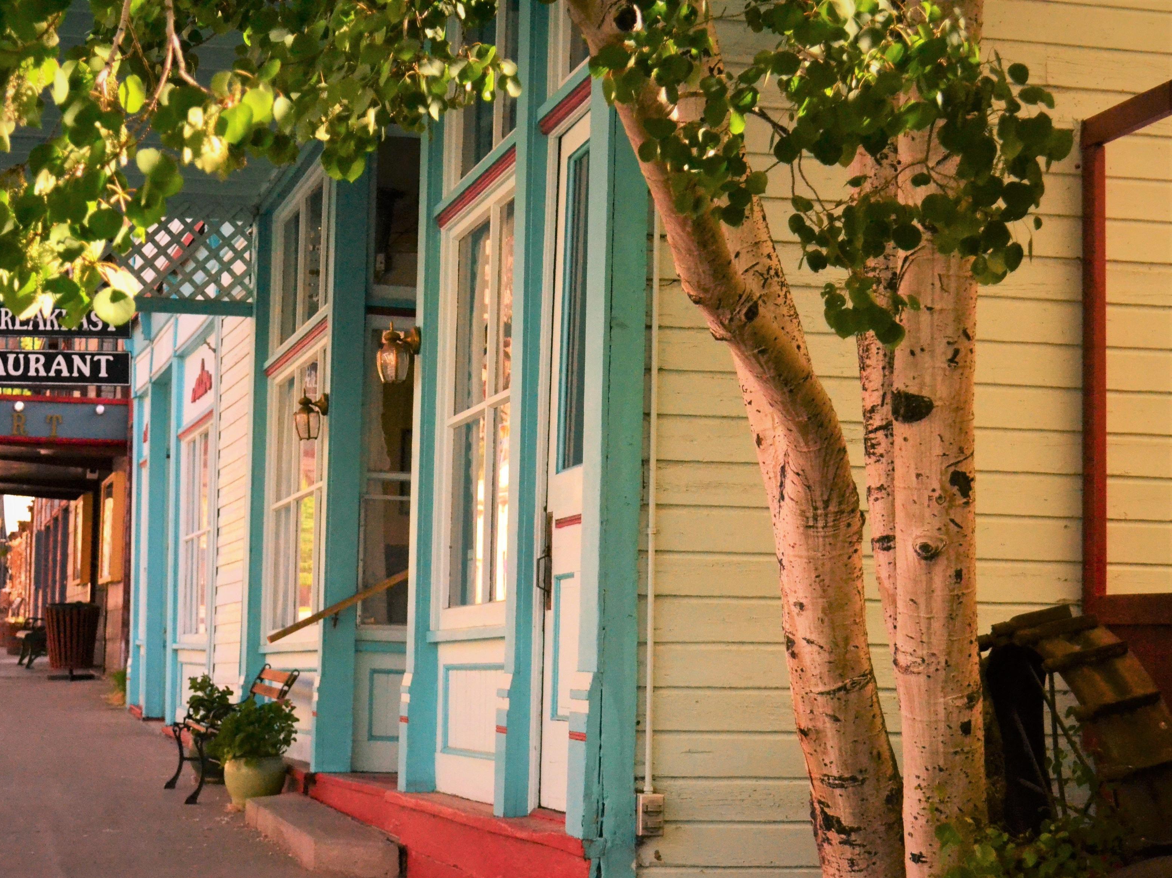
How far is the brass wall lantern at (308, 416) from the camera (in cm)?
914.8
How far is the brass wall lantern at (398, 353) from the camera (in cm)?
754.3
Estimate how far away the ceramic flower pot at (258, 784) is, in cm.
920.3
